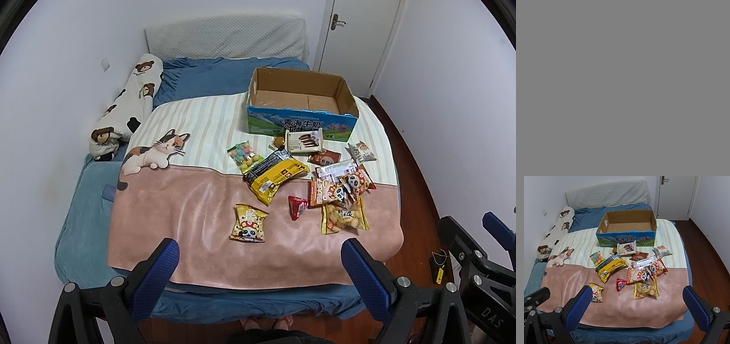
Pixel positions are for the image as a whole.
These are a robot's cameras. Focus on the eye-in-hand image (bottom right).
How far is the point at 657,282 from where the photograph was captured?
0.478 metres

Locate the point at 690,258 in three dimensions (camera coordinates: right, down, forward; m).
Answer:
(1.000, -0.016, 1.516)

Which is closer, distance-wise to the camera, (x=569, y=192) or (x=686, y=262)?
(x=686, y=262)

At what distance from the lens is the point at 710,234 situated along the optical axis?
1598mm

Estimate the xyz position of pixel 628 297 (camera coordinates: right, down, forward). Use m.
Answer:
(0.003, 0.167, 0.467)

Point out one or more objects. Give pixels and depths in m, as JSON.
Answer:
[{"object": "closed white door", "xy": [677, 179], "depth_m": 1.473}]

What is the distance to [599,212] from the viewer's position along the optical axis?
168.8 centimetres

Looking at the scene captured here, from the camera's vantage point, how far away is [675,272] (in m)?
0.494

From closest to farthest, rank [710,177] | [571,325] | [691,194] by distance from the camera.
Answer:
[571,325], [710,177], [691,194]

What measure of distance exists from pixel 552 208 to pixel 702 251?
8.501ft

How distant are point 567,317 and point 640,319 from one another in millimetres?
432

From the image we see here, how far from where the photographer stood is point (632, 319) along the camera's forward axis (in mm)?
434

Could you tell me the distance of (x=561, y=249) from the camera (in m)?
0.664

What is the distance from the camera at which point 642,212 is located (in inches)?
27.15

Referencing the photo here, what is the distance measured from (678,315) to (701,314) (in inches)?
17.66

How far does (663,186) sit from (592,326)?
2.223 meters

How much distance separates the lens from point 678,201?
1832 millimetres

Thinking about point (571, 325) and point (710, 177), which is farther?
point (710, 177)
